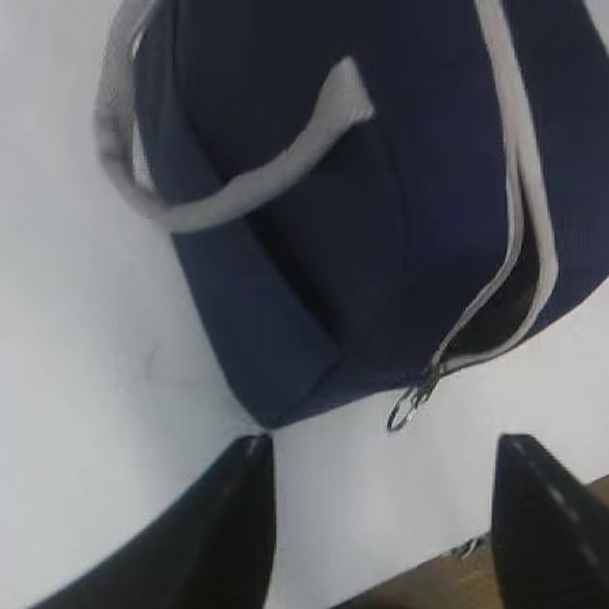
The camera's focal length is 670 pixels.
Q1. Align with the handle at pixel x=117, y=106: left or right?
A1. left

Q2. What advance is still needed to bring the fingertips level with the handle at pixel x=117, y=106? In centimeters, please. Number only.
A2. 31.9

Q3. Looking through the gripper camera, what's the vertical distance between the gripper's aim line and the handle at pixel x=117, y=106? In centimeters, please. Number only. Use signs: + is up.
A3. +3.9

